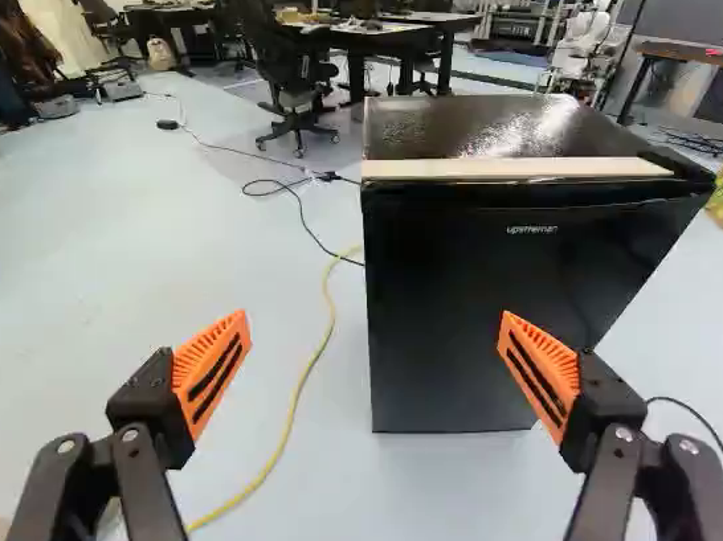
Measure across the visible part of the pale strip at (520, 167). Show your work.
True size ~ 41.6 cm
Edge pixels: (362, 170), (658, 166)
Apparent size = sqrt((658 - 362)**2 + (170 - 166)**2) = 296 px
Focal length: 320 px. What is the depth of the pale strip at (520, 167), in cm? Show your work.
Depth = focal length * true size / apparent size = 320 * 41.6 / 296 = 45.0 cm
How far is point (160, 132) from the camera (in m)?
2.78
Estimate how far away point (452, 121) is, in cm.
57.9
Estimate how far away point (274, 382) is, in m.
1.01
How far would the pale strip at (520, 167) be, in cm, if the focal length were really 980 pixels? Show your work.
Depth = focal length * true size / apparent size = 980 * 41.6 / 296 = 137.7 cm
